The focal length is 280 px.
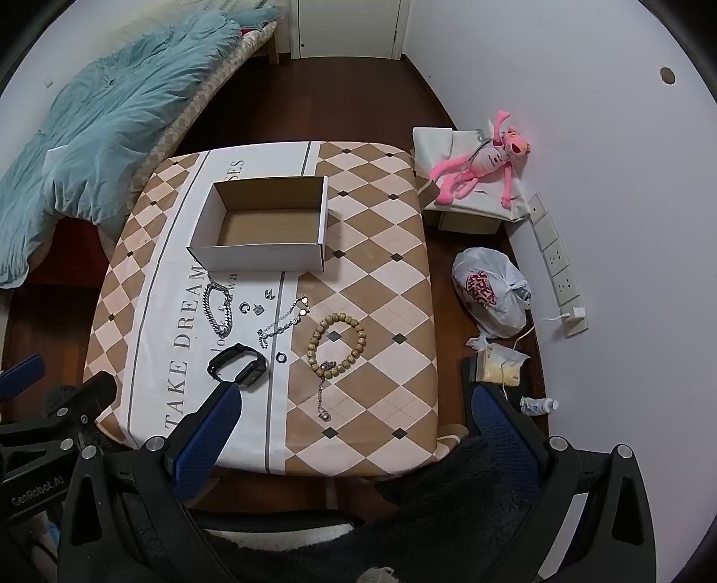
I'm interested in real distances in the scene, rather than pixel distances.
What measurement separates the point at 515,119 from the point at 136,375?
1.204 meters

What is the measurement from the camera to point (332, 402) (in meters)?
0.318

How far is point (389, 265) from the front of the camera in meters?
0.390

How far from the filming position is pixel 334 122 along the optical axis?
120.1 centimetres

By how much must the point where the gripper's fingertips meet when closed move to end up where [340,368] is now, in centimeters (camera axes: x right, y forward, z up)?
(-2.0, 19.8, -3.9)

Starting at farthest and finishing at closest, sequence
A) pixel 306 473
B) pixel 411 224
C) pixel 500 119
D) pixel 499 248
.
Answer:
pixel 499 248 > pixel 500 119 > pixel 411 224 > pixel 306 473

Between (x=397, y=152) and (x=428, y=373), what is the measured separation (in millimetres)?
419

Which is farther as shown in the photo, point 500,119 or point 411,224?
point 500,119

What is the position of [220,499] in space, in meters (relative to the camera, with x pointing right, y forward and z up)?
(-0.397, 0.589, -0.569)

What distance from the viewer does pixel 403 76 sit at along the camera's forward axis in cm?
152.5

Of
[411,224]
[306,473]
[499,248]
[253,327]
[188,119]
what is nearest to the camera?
[306,473]

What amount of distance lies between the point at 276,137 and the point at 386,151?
948 millimetres

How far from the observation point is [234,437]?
0.957 feet

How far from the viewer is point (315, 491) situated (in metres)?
0.629

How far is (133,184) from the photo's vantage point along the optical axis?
0.450 metres

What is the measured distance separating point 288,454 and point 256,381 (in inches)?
3.86

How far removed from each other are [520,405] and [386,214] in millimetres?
714

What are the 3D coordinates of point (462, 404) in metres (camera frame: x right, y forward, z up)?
(0.314, 0.741, -0.292)

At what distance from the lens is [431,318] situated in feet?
1.200

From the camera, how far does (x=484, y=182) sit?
0.822m

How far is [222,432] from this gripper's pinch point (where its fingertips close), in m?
0.067

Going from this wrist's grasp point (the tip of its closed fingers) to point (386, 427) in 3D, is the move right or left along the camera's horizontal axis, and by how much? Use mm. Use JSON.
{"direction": "right", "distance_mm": 36}

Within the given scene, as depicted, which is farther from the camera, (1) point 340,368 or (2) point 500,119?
(2) point 500,119

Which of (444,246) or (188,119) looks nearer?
(188,119)

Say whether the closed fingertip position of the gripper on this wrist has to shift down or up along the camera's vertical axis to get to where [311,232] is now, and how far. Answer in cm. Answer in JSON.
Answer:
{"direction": "up", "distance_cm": 14.6}

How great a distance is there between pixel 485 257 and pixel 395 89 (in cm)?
141.9

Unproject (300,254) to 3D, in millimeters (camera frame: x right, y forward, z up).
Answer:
(-69, 334, 64)
